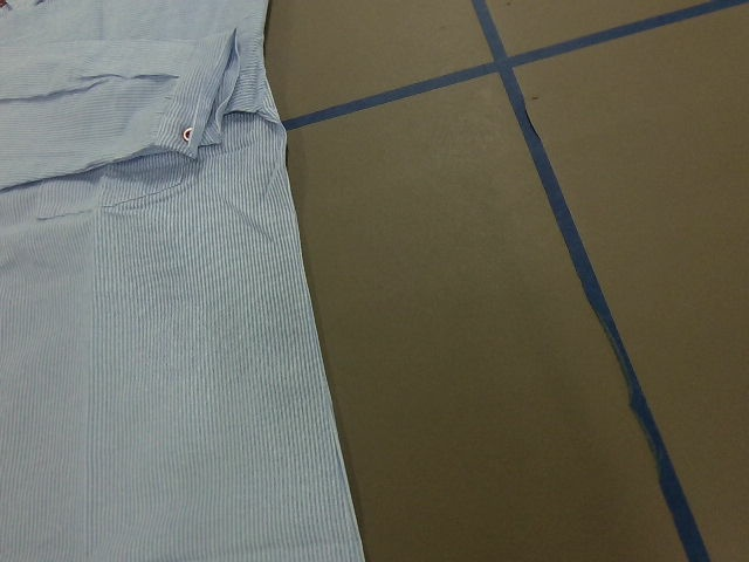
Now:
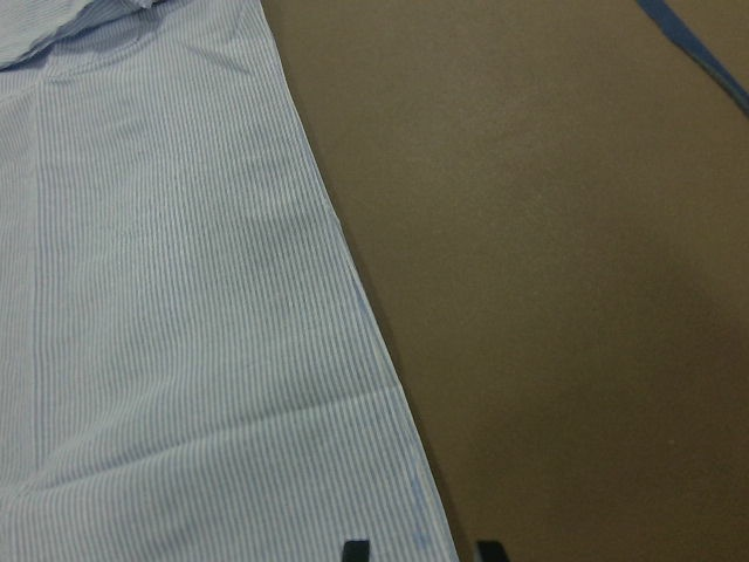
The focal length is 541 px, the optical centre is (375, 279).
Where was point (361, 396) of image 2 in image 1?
[332, 544]
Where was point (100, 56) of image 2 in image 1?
[148, 190]
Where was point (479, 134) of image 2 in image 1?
[442, 345]
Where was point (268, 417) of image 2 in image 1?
[265, 549]
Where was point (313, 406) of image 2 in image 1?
[298, 546]
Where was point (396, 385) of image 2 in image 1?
[357, 540]
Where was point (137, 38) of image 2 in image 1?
[181, 178]
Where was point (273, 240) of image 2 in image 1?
[280, 402]
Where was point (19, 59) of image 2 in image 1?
[75, 171]
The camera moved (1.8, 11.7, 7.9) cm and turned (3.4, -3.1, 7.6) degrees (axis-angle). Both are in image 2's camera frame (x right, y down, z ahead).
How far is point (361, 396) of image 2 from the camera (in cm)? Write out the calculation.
Same point in image 1: (332, 544)
Lens distortion: small
Without the rotation = (332, 544) rotated by (-3.4, 3.1, -7.6) degrees = (399, 586)
Parallax in y = 586 − 396 = 190 px
Pixels from centre = 586 − 279 = 307 px
Depth = (focal length × move down − pixels from centre × move ahead) ÷ parallax = (541 × 11.7 − 307 × 7.9) ÷ 190 = (6329.7 − 2425.3) ÷ 190 = 3904.4 ÷ 190 = 20.5 cm
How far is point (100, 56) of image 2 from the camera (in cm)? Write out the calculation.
Same point in image 1: (148, 190)
Lens distortion: small
Without the rotation = (148, 190) rotated by (-3.4, 3.1, -7.6) degrees = (176, 252)
Parallax in y = 252 − 56 = 196 px
Pixels from centre = 252 − 279 = -27 px
Depth = (focal length × move down − pixels from centre × move ahead) ÷ parallax = (541 × 11.7 − (-27) × 7.9) ÷ 196 = (6329.7 − (-213.3)) ÷ 196 = 6543 ÷ 196 = 33.4 cm
